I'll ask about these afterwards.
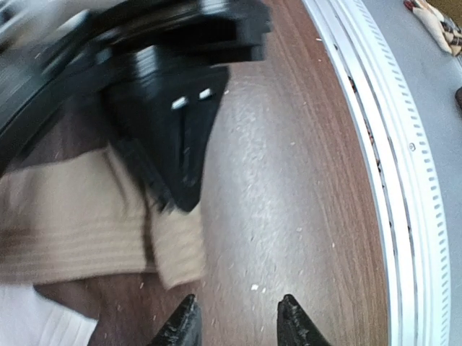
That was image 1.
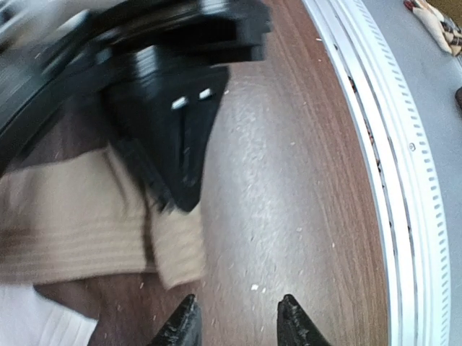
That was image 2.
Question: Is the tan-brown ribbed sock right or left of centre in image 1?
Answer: left

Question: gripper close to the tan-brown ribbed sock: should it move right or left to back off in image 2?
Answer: right

